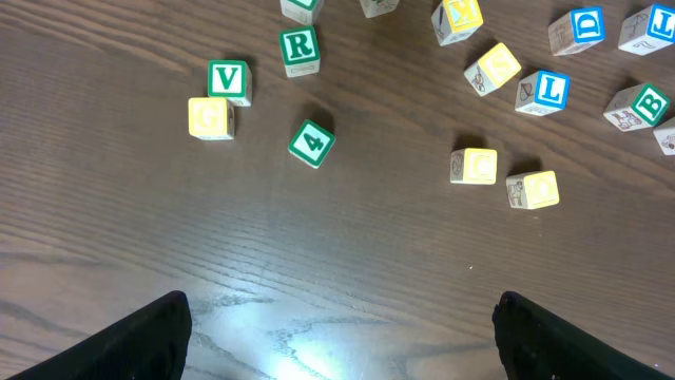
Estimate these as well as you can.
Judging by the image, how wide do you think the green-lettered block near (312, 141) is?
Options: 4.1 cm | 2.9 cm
2.9 cm
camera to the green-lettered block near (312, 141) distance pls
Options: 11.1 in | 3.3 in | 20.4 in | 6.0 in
11.1 in
